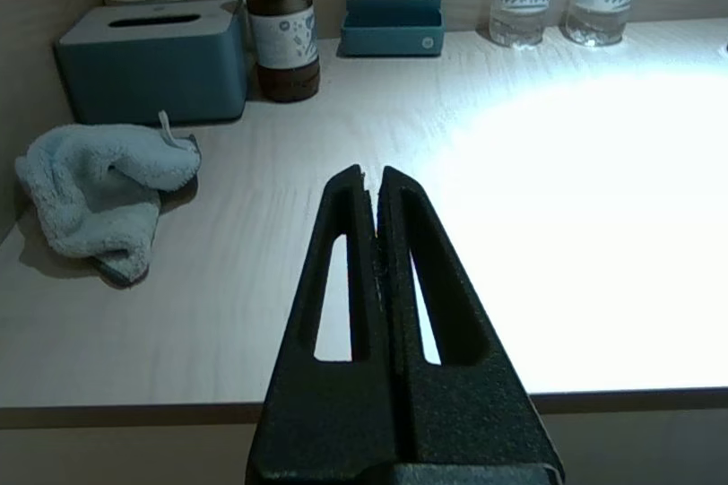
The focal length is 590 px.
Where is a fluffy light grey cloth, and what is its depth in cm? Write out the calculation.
Pixel: (96, 168)
Edges: (61, 253), (127, 124)
Apparent span = √((127 − 61)² + (253 − 124)²) = 145 px
Physical span ≈ 10.4 cm
Distance from the camera = focal length × physical span ÷ apparent span = 590 × 10.4 ÷ 145 = 42.3 cm
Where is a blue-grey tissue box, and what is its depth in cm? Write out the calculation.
Pixel: (151, 56)
Edges: (59, 69), (244, 59)
Apparent span = √((244 − 59)² + (69 − 59)²) = 185 px
Physical span ≈ 16.6 cm
Distance from the camera = focal length × physical span ÷ apparent span = 590 × 16.6 ÷ 185 = 52.9 cm
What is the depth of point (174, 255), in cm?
41.3
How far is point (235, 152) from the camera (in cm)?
51.8
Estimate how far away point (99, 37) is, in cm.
51.8
